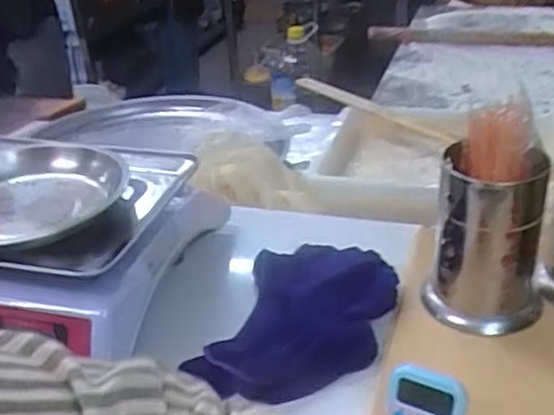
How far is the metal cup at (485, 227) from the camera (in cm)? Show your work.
Opposite edges: (461, 142), (450, 326)
Actual size ≈ 18.4 cm
Size in the image = √((461 - 450)² + (326 - 142)²) = 184 px
Focal length ≈ 690 px
Distance from the camera = focal length × actual size / size in the image = 690 × 18.4 / 184 = 69.0 cm
